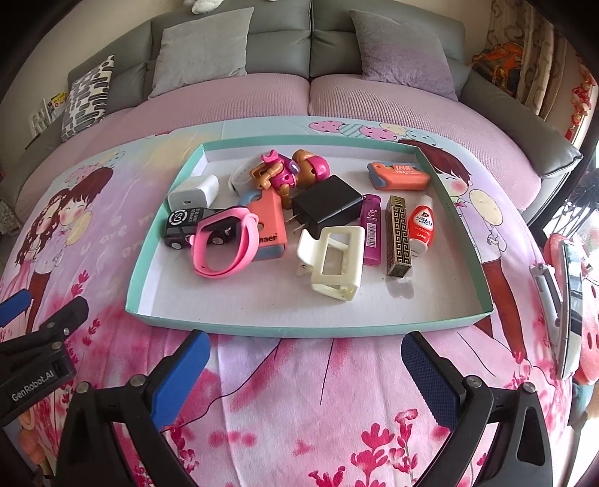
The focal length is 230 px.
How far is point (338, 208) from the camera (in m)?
0.186
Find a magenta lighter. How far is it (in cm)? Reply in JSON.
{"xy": [371, 205], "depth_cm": 21.1}
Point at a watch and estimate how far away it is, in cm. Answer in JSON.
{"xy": [234, 215], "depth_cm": 15.8}
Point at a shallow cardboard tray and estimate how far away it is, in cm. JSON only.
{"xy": [265, 300], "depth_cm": 17.4}
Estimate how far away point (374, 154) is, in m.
0.267
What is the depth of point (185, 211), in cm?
18.5
